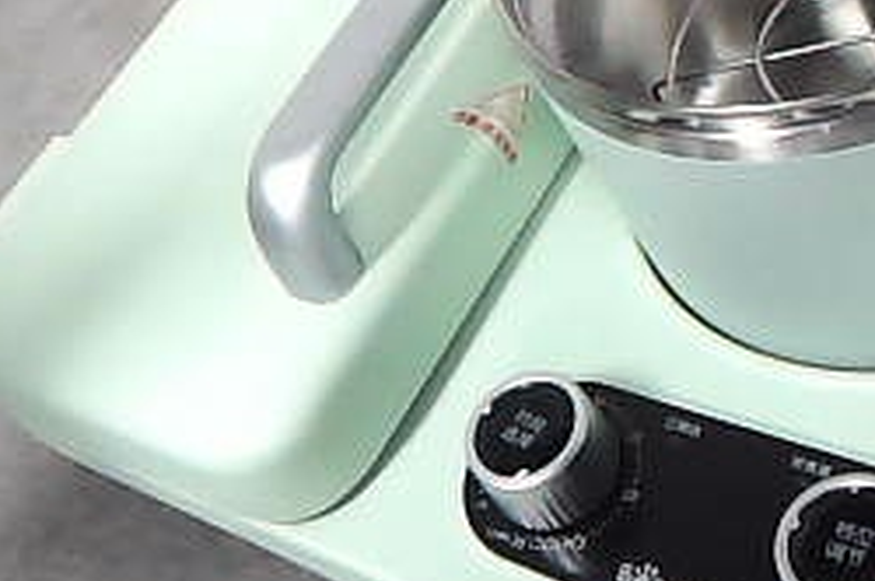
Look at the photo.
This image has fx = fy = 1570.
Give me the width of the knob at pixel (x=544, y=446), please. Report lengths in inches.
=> The knob at pixel (x=544, y=446): about 1.3 inches.
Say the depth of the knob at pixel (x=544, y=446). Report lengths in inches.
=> It's 14.5 inches away.
